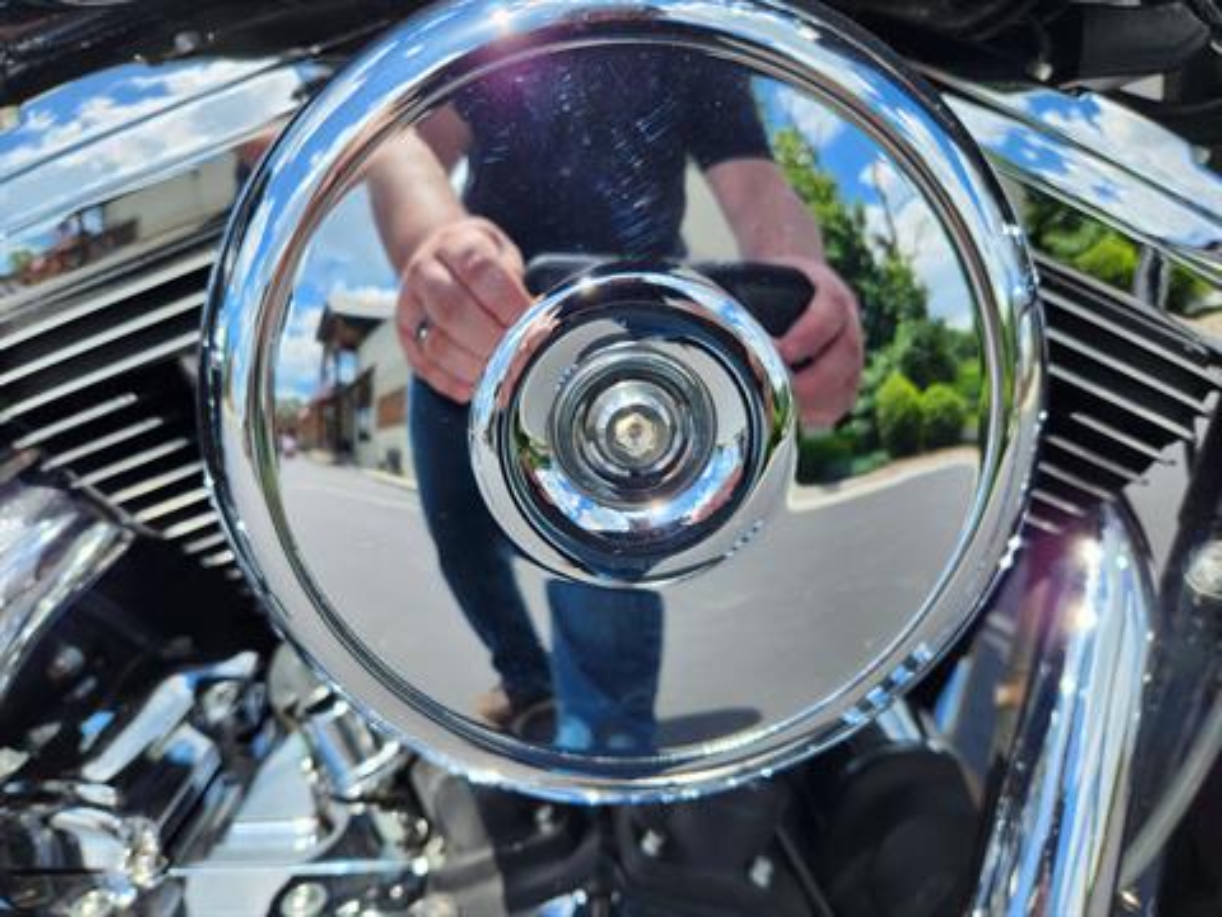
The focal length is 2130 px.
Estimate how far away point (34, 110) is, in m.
0.525
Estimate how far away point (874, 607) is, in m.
0.529
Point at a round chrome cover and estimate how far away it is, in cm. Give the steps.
Location: (635, 429)
Edge pixels: (487, 500), (777, 357)
Apparent span = √((777 - 487)² + (500 - 357)²) = 323 px
Actual span ≈ 7.7 cm
Distance from the camera = focal length · actual span / apparent span = 2130 · 7.7 / 323 = 50.8 cm
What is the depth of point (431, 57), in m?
0.483
